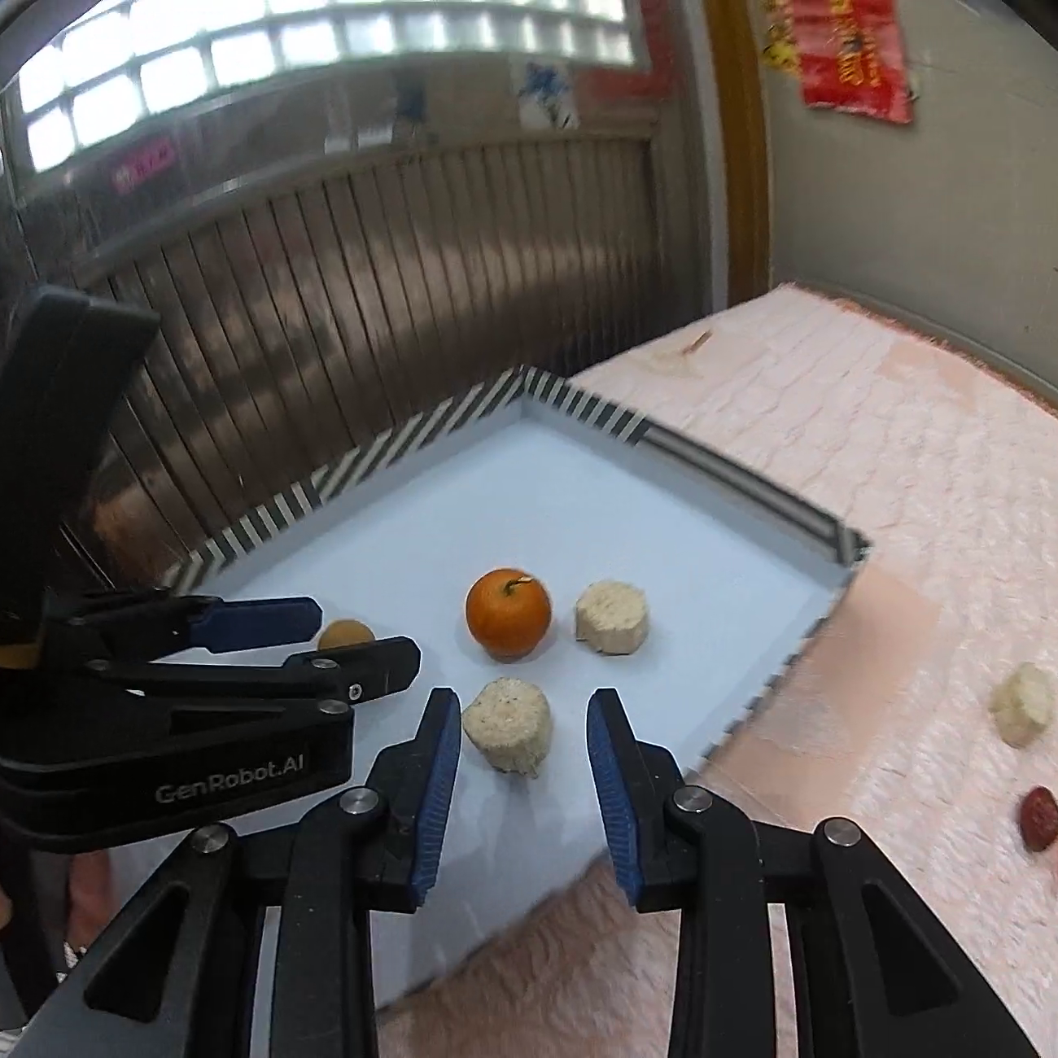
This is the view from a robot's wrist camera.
What's the depth to the large orange near x=509, y=608?
Answer:
17.7 cm
In the real world, how wide is the large orange near x=509, y=608?
Answer:
3.2 cm
